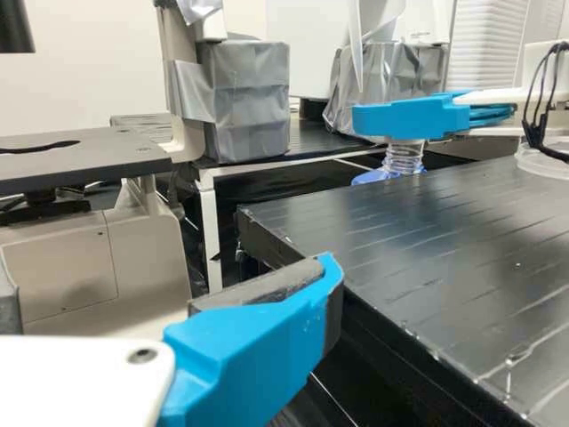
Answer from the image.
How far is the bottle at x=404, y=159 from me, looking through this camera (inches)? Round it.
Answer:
About 15 inches from the camera.
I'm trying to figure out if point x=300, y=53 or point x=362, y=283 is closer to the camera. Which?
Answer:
Point x=362, y=283 is in front.
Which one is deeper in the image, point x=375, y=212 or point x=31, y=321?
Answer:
That's point x=31, y=321.
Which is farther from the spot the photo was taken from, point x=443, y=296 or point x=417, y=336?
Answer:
Point x=443, y=296 is farther.
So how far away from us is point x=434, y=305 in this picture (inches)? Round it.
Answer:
Around 6 inches.
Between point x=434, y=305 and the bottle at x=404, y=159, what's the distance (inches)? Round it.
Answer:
Looks like 9 inches.
